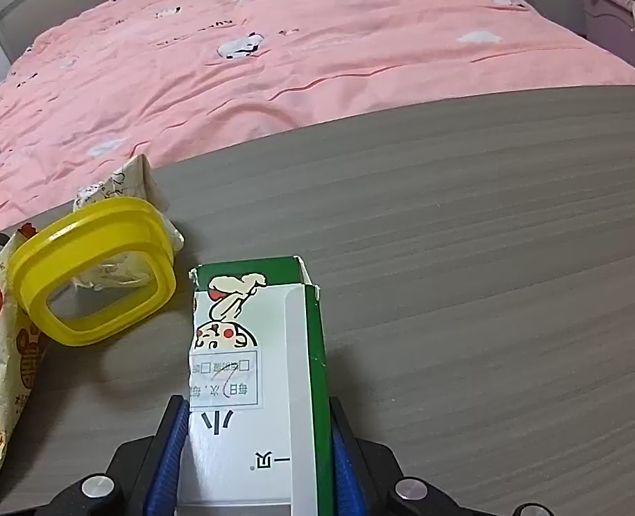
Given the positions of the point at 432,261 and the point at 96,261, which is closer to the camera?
the point at 96,261

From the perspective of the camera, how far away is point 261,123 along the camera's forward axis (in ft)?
1.497

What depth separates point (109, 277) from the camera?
183 millimetres

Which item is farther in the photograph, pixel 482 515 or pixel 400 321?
pixel 400 321

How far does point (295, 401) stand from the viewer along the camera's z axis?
10.5 cm

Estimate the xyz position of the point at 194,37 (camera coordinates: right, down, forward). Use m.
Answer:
(-0.246, -0.485, 0.810)

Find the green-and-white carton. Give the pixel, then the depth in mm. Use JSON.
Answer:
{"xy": [261, 392], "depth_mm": 107}

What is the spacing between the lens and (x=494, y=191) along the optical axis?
8.05 inches

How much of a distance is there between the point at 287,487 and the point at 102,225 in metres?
0.109

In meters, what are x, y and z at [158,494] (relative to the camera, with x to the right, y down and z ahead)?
(-0.031, 0.047, 0.072)

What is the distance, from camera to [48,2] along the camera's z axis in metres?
1.546

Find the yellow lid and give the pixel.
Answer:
(94, 270)

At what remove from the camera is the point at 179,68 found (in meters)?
0.690

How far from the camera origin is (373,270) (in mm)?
183

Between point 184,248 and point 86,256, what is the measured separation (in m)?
0.081

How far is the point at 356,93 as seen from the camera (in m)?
0.481

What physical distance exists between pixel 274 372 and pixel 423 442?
59 millimetres

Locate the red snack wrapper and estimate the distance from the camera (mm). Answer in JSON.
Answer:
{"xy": [7, 385], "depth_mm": 137}

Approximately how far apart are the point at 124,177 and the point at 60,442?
125 mm

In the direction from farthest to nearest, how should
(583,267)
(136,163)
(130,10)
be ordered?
(130,10) > (136,163) > (583,267)
